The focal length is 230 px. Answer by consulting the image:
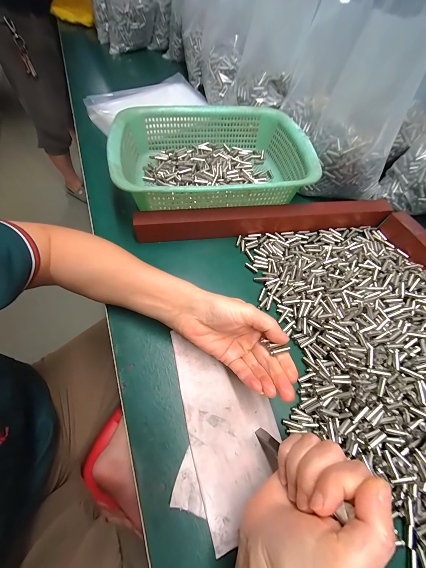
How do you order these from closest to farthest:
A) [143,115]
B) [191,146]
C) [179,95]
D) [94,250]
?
[94,250] → [143,115] → [191,146] → [179,95]

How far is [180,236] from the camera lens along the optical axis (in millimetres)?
347

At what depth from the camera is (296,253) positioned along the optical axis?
340mm

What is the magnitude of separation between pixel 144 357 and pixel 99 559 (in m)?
0.156

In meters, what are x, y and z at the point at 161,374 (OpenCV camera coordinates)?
(-0.057, 0.099, 0.255)

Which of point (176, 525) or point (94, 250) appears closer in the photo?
point (176, 525)

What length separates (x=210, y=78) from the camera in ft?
1.676

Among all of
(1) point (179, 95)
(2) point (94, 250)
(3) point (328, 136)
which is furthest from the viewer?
(1) point (179, 95)

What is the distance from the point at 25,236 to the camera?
235 mm

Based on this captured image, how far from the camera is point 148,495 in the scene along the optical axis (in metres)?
0.204

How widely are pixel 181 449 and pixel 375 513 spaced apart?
156 millimetres

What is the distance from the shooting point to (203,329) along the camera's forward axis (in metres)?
0.232

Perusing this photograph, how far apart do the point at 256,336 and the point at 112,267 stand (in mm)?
173

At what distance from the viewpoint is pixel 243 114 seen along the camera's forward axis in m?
0.417

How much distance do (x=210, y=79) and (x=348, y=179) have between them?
1.272 ft

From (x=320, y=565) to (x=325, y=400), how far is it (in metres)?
0.141

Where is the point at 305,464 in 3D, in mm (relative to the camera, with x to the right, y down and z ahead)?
(64, 126, 162)

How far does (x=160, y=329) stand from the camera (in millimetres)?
280

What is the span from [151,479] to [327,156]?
46.1 cm

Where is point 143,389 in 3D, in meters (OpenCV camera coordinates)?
(-0.073, 0.111, 0.246)

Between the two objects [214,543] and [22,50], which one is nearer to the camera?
[214,543]

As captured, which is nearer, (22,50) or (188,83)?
(188,83)

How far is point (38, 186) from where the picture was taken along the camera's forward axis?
1363mm
